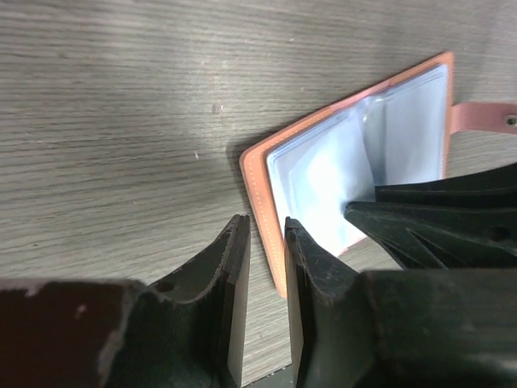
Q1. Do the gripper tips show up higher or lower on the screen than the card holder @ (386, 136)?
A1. lower

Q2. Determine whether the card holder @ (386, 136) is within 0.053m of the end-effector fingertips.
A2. nope

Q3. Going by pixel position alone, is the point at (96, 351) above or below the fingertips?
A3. below

